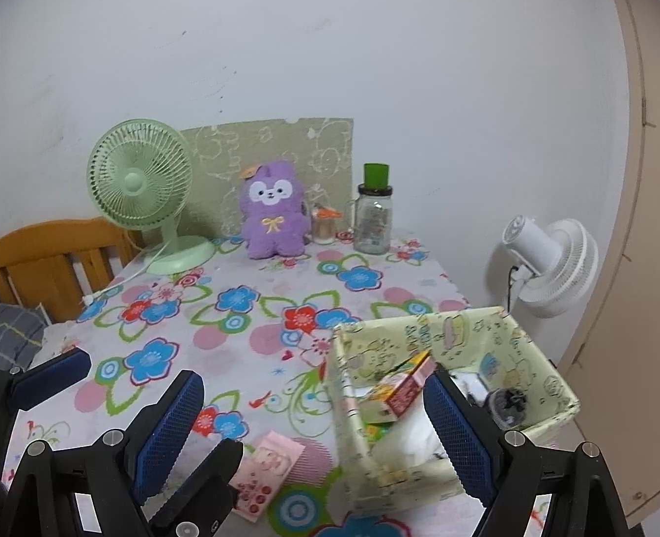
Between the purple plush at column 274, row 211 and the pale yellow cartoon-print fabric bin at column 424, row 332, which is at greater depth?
The purple plush

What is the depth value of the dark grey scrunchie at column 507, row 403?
8.8 in

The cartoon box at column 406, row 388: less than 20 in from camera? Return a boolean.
True

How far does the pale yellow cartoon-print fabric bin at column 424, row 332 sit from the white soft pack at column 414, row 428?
4.5 in

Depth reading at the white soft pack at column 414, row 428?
7.5 in

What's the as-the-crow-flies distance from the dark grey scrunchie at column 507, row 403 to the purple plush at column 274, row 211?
20.6 in

